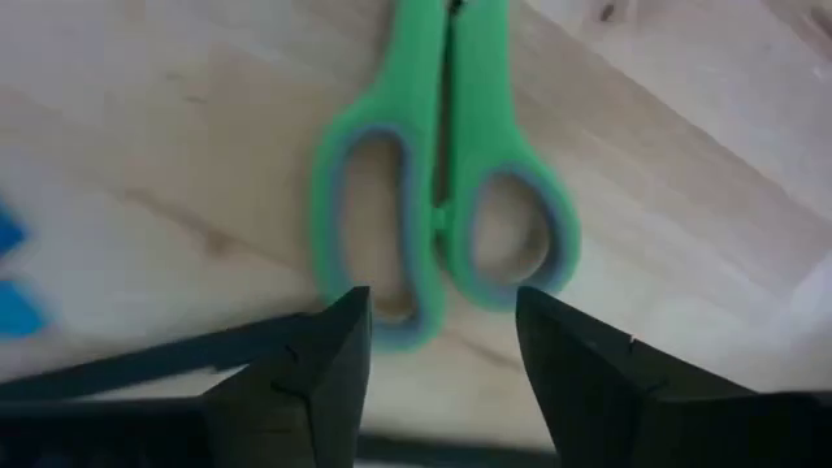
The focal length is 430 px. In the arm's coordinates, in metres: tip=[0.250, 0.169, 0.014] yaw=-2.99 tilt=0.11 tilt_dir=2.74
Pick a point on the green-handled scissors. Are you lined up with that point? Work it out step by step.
Green-handled scissors: at (436, 195)
Spot straight below the gripper: (447, 284)
Offset right in the picture: about -0.003 m
Offset up in the picture: about 0.025 m
Picture right, in the arm's axes = (cos(yaw), sin(yaw)) = (cos(-2.99), sin(-2.99)) = (-0.989, -0.151)
Picture up, in the arm's axes = (-sin(yaw), cos(yaw)) = (0.151, -0.989)
Move = offset right * picture right + offset up * picture up = -0.003 * (-0.989, -0.151) + 0.025 * (0.151, -0.989) = (0.007, -0.024) m
Goal = tip + move = (0.250, 0.169) + (0.007, -0.024) = (0.257, 0.145) m
Distance to move = sqrt(0.007^2 + (-0.024)^2) = 0.025 m
Lined up (within 0.02 m)? 0.025 >= 0.02, so no
